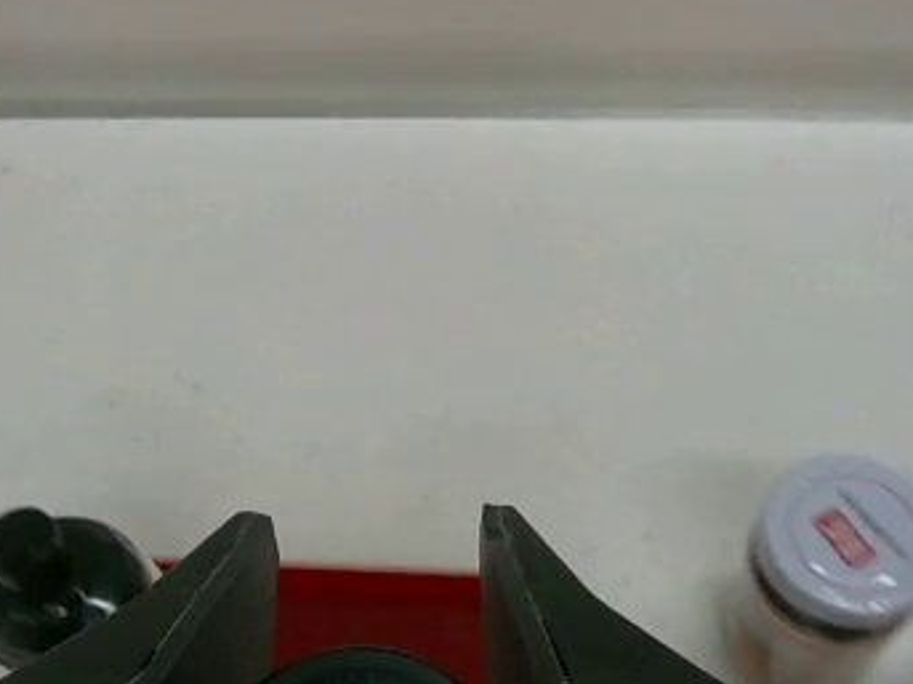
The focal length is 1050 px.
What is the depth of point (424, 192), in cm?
59.6
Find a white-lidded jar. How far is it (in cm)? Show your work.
Pixel: (847, 536)
Edges: (760, 516), (892, 632)
Span in pixels = √((892 - 760)² + (632 - 516)²) = 176 px
Actual span ≈ 5.6 cm
Depth = focal length · actual span / span in pixels = 1050 · 5.6 / 176 = 33.4 cm
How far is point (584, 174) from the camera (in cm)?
59.2
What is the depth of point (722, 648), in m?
0.435
